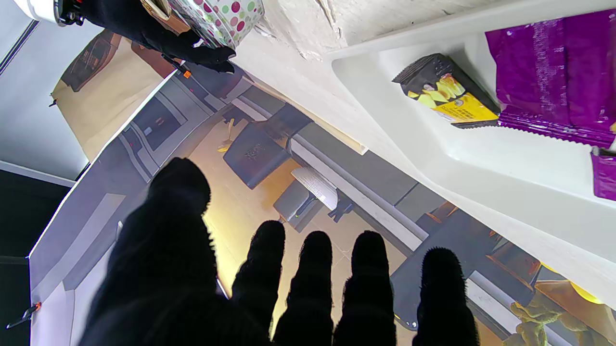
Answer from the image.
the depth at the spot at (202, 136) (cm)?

85.7 centimeters

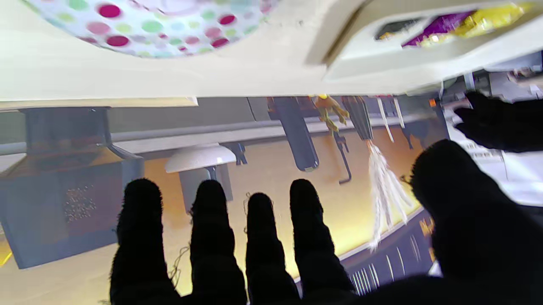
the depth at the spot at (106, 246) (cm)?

39.2 centimeters

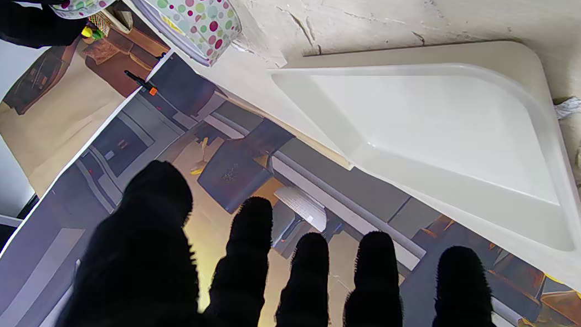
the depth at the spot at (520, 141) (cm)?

23.1 centimeters

